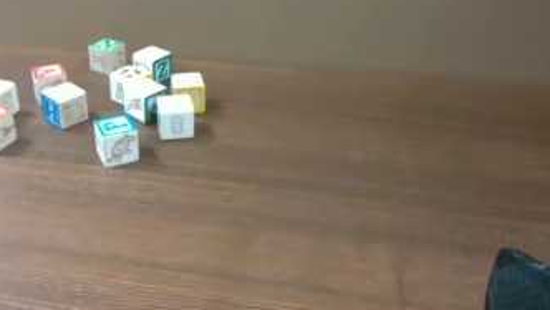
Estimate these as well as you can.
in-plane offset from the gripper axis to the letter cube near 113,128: 4 inches to the left; 6 inches down
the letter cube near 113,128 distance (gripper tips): 14 inches
